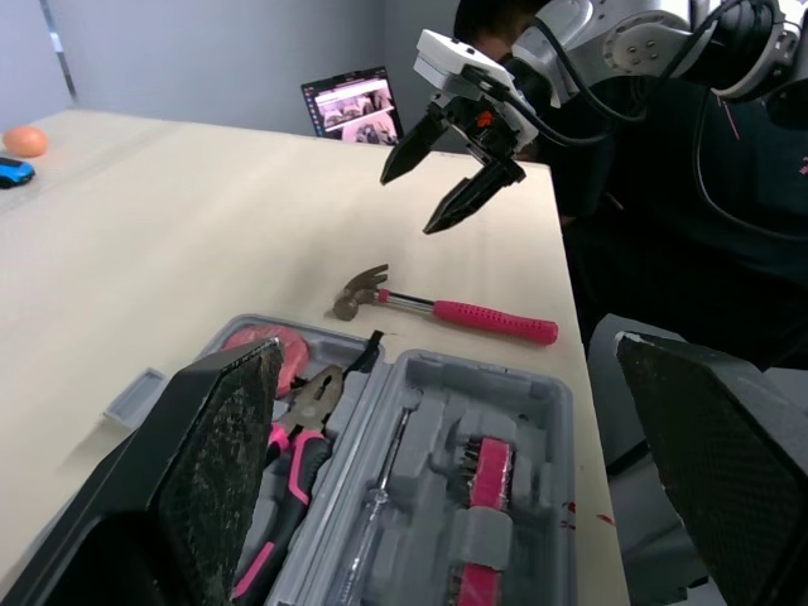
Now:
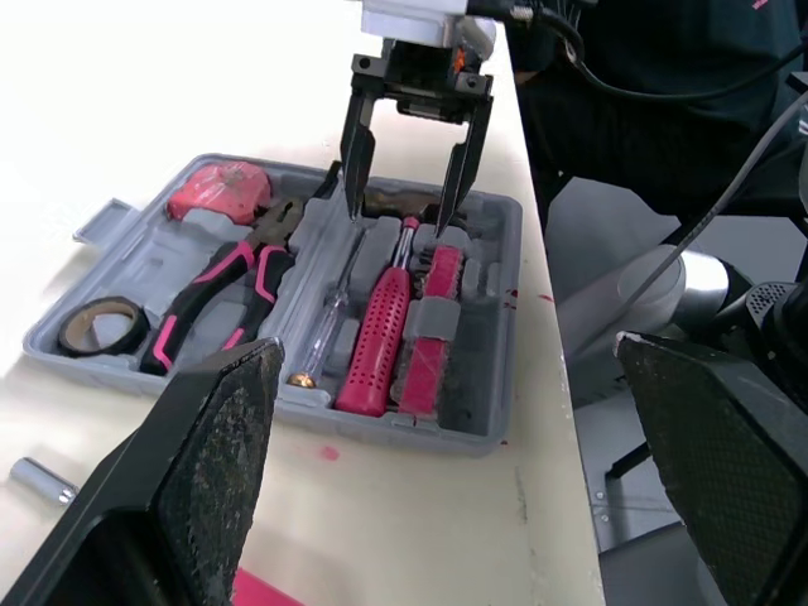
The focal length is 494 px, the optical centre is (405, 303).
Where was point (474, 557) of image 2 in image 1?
out of view
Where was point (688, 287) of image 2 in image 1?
hidden
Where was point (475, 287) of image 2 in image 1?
[526, 492]
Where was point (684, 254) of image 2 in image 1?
hidden
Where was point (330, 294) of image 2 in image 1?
[369, 496]
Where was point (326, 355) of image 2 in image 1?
[364, 579]
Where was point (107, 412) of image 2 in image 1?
out of view
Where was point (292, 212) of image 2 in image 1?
[330, 388]
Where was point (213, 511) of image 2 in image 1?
on the gripper
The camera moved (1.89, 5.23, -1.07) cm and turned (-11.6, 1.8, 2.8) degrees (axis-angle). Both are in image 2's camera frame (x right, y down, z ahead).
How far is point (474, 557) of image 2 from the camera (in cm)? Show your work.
Same point in image 1: out of view, so can't triangulate
Depth by eye ≈ 20.0 cm
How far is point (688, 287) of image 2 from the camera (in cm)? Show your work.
Same point in image 1: hidden, so can't triangulate
Depth by eye ≈ 37.0 cm
